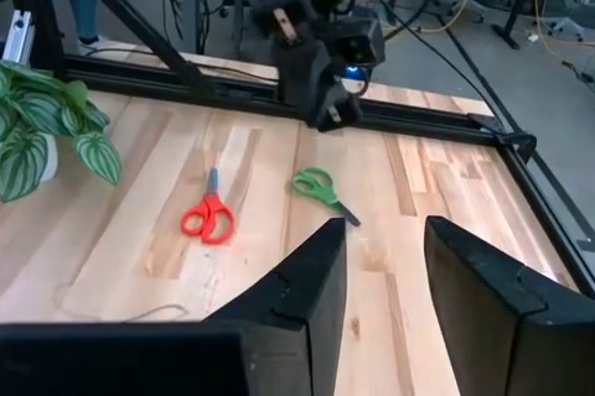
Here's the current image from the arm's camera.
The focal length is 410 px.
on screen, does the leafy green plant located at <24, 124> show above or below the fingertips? above
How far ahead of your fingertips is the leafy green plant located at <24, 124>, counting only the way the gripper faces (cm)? approximately 27.0 cm
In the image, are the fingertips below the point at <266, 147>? yes
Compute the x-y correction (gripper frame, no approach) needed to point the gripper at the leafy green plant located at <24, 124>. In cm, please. left: 32.2 cm, down: 3.5 cm
